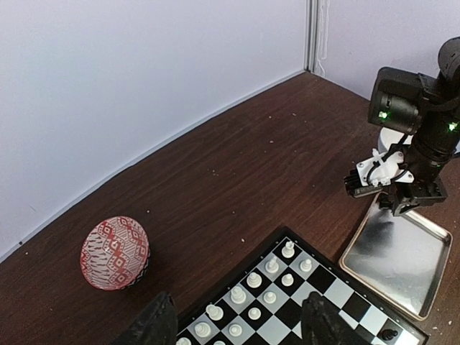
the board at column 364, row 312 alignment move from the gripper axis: Right by 6.6 in, then down by 7.0 in
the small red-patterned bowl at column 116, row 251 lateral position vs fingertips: Left by 7.9 in
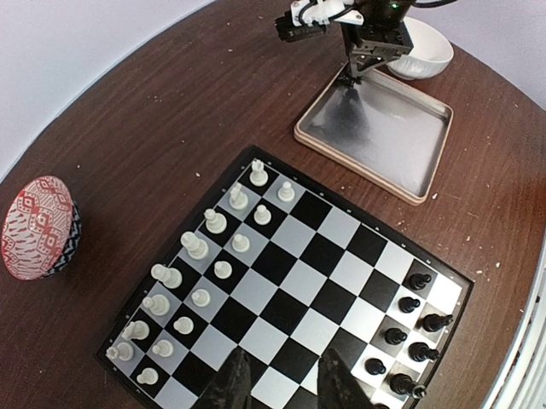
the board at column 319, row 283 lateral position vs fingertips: Right by 1.3 in
